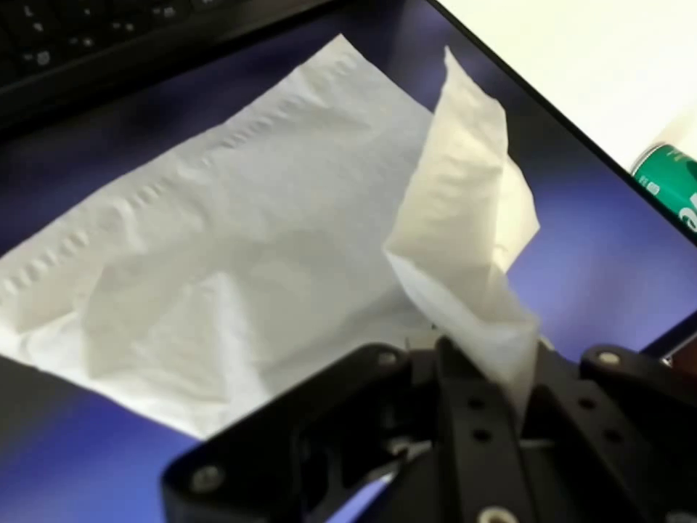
Q1. Checking: how far is the spot at (370, 479) from my camera right now? A rough figure will do.
A1. Roughly 12 cm from the viewpoint.

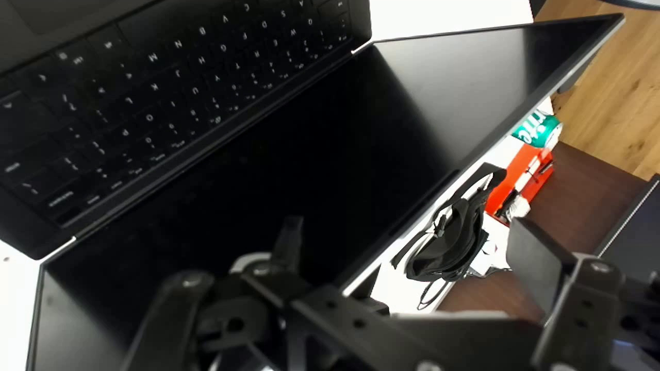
Q2. Checking: how far is the spot at (62, 155) from my camera right now? A rough figure will do.
A2. Roughly 24 cm from the viewpoint.

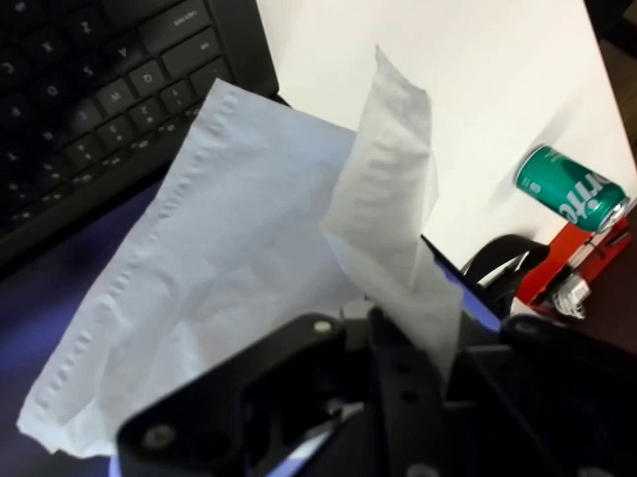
Q3. Checking: how far is the spot at (11, 53) from my camera right now? A rough figure will do.
A3. Roughly 21 cm from the viewpoint.

